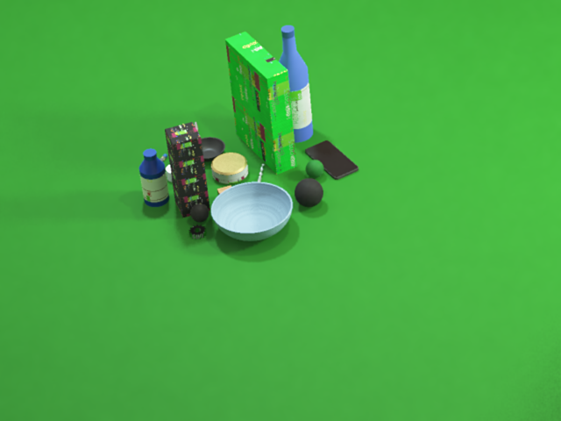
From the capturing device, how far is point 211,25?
509.5cm

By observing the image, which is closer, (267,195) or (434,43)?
(267,195)

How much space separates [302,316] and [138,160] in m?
0.714

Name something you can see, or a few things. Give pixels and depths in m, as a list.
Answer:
- bottle (297, 86): 4.563 m
- phone (331, 160): 4.583 m

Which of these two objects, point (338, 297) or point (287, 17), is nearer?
point (338, 297)

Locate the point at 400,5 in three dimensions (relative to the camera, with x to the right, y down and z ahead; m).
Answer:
(0.315, -0.539, 5.098)

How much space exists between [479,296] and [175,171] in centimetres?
75.3

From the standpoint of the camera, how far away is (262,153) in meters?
4.598

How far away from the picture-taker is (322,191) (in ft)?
14.558

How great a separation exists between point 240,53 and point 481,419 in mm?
1103

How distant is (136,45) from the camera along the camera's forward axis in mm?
5052

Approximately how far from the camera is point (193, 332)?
4157mm

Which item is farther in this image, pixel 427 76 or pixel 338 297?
pixel 427 76

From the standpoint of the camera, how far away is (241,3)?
5170mm

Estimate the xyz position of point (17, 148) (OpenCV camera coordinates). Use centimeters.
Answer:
(-64.2, -15.1, 473.4)

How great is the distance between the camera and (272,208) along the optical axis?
444.8 cm

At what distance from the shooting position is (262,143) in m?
4.575

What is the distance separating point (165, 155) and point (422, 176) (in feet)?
2.043
